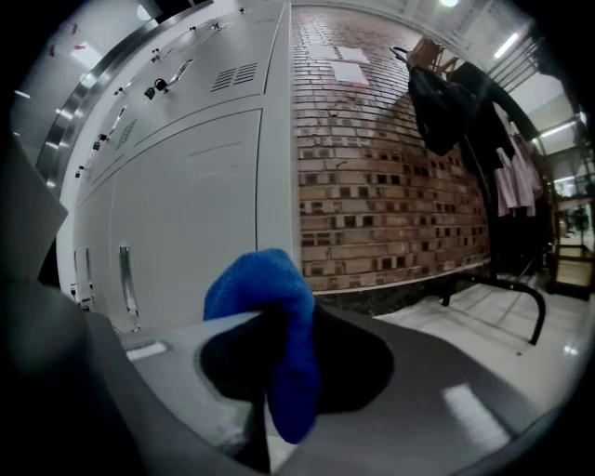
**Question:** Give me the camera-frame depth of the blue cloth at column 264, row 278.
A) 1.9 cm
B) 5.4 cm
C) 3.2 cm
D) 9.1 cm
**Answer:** D

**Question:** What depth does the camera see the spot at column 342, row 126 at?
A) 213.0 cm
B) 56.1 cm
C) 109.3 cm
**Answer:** B

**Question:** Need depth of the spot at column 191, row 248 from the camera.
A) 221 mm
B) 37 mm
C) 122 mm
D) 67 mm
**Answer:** C

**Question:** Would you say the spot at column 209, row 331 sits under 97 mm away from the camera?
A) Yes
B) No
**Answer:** A

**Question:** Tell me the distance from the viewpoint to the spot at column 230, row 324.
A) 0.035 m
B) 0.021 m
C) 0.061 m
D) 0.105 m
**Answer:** C

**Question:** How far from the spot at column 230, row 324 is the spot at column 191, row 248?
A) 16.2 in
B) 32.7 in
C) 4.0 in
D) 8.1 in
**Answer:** C

